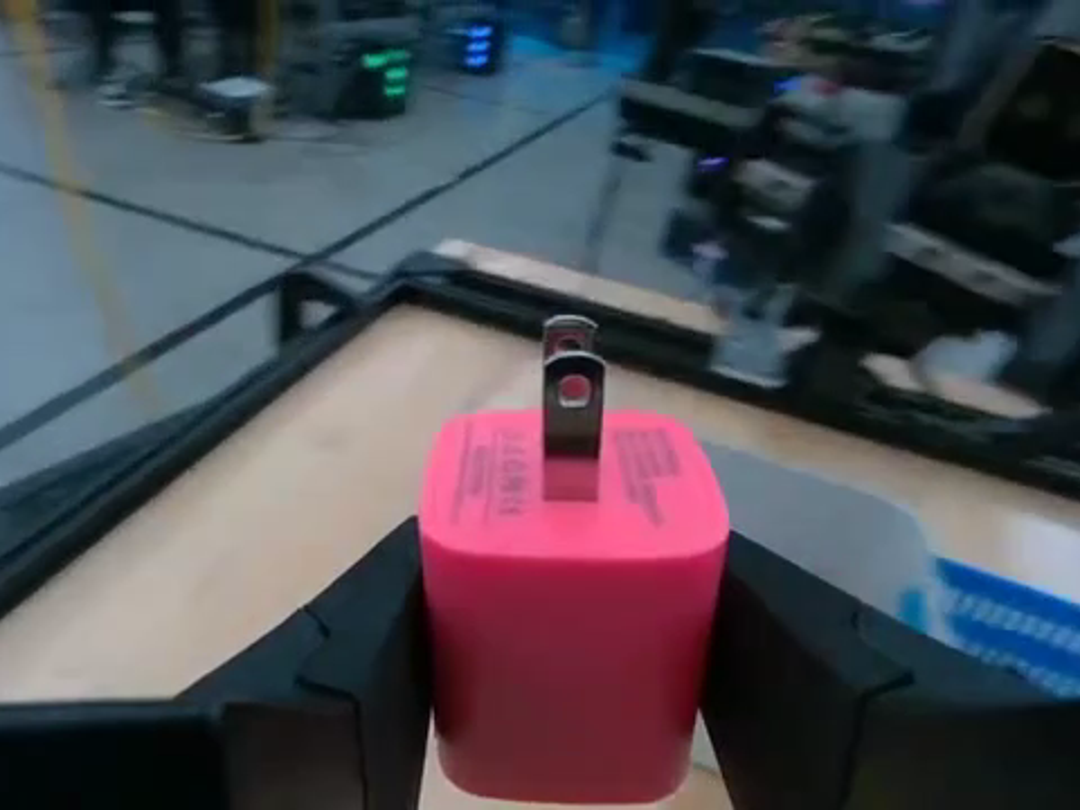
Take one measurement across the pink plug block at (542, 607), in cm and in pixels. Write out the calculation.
Actual size ≈ 3.1 cm
Opposite edges: (428, 607), (714, 607)
Size in the image = 714 - 428 = 286 px
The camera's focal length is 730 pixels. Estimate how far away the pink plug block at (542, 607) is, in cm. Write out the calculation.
Depth = focal length * actual size / size in the image = 730 * 3.1 / 286 = 7.9 cm
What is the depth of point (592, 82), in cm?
570.2
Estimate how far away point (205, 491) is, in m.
0.417
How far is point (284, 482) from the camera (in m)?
0.434
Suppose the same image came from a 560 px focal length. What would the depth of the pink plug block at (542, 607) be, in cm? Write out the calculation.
Depth = focal length * actual size / size in the image = 560 * 3.1 / 286 = 6.1 cm
